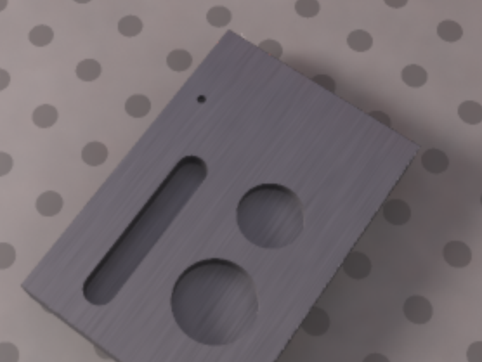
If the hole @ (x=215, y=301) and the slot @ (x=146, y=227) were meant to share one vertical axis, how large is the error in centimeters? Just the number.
4
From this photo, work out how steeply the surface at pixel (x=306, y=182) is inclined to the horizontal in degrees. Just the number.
0
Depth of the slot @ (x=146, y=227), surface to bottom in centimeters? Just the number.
1
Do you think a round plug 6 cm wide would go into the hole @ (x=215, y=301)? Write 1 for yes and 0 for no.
0
